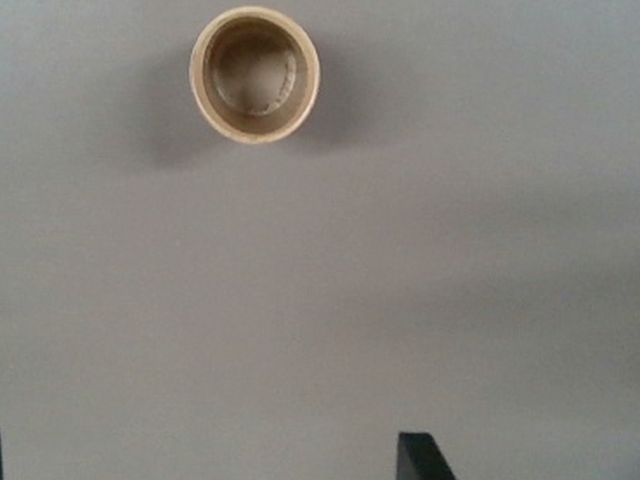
distance camera the tan cup
[A] 230.0 cm
[B] 109.3 cm
[C] 51.9 cm
[D] 24.7 cm
C
In this wrist-cam shot, is the tan cup on the left or the right side of the fingers?
[A] left
[B] right
B
Measure how far the tan cup sits above or below the gripper's centerline in the wrist view.
[A] down by 12.6 cm
[B] up by 12.6 cm
B
